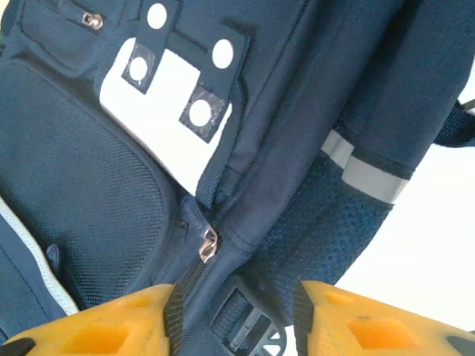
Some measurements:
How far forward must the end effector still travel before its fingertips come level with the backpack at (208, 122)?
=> 11 cm
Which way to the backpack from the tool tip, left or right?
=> Left
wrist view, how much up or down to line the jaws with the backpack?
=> Up: 1 cm
